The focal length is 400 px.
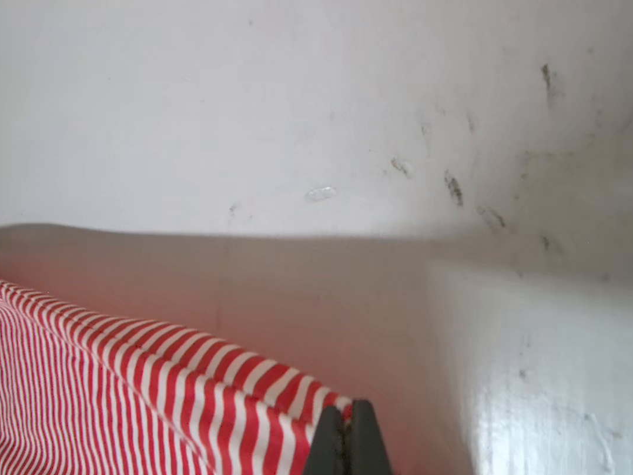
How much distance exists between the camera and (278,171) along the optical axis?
0.509 feet

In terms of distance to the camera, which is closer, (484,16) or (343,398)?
(484,16)

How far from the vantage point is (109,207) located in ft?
0.736

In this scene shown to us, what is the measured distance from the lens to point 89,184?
23.3cm

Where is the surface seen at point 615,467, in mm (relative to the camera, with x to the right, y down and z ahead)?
(83, 59, 109)

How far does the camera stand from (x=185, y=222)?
19.1 cm

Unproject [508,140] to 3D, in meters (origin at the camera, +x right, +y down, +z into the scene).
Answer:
(0.055, -0.026, 0.108)

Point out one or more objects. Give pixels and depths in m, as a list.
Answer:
- striped cloth (109, 408): 0.254 m

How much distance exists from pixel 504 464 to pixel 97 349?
7.81 inches

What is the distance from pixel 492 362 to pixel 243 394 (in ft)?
0.327

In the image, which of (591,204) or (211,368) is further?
(211,368)

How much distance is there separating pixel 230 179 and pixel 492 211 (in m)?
0.106

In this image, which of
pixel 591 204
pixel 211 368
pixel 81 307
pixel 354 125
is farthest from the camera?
pixel 81 307

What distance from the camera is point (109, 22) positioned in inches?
7.86

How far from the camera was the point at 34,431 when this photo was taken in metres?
0.327

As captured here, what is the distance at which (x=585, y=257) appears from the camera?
103 millimetres

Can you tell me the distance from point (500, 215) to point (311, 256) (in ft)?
0.231

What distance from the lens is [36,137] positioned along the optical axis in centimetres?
25.9
